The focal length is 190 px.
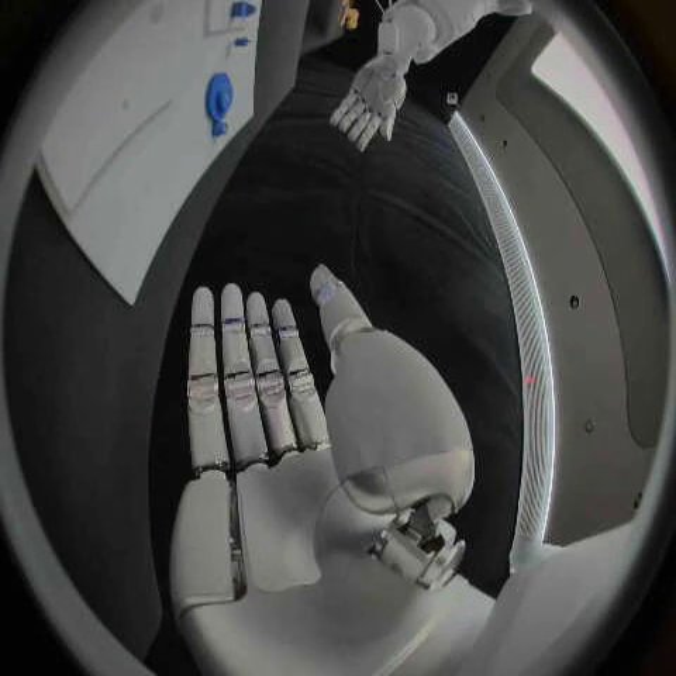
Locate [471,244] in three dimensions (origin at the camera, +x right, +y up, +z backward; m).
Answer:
(0.964, 0.514, -1.046)

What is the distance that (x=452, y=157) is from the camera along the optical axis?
1397 mm

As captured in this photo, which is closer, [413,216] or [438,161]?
[413,216]

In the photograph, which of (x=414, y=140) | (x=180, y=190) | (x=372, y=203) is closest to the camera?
(x=180, y=190)

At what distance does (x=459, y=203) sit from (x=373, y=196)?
0.873 metres

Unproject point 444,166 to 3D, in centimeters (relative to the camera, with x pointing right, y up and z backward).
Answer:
(99.2, 120.5, -124.2)

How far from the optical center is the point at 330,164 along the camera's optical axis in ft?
2.743

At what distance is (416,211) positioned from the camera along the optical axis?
0.936 metres

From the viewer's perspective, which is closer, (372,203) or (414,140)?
(372,203)

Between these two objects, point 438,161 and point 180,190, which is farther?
point 438,161

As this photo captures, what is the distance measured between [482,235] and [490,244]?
114 millimetres

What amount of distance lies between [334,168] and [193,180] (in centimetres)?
85.1

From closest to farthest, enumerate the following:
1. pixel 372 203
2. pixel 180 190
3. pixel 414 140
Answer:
pixel 180 190
pixel 372 203
pixel 414 140

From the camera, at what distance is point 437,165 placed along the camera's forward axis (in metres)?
1.203

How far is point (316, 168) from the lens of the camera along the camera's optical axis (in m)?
0.800

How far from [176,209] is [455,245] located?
1299mm

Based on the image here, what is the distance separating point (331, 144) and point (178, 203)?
3.430 feet

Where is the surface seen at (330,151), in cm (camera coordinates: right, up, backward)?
(-1.1, 82.7, -86.2)

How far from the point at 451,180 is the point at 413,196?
2.244 ft

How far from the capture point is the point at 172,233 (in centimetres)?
19.0

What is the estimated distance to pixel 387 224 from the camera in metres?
0.843

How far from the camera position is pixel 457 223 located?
1.052 meters

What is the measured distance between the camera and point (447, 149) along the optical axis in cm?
140.4
